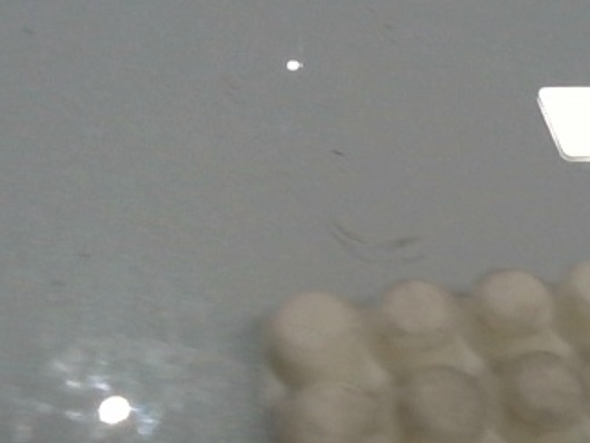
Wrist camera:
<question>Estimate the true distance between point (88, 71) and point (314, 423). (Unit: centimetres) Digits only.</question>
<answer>19.6</answer>
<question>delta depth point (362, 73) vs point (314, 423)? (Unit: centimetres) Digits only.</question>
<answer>13.5</answer>
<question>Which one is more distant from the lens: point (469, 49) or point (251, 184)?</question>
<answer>point (469, 49)</answer>
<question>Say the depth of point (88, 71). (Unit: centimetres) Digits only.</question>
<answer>32.8</answer>
